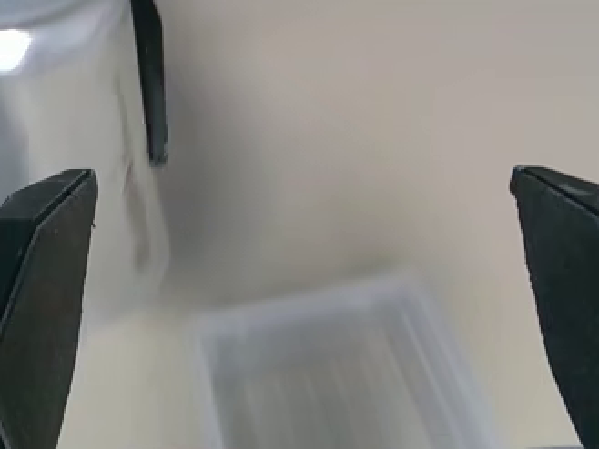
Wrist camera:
(1) Assess if the box seen at (345, 360) is at a larger distance from the camera than the spot at pixel (485, 22).
Options: Yes | No
Solution: No
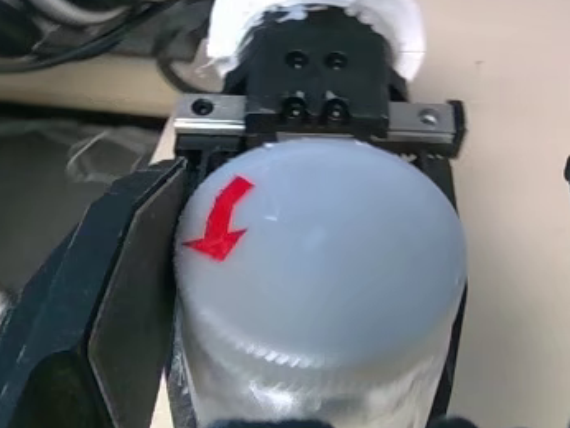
(2) Assess if the spot at pixel (50, 344) is at a larger distance from the camera than the spot at pixel (524, 211).
Options: No | Yes
Solution: No
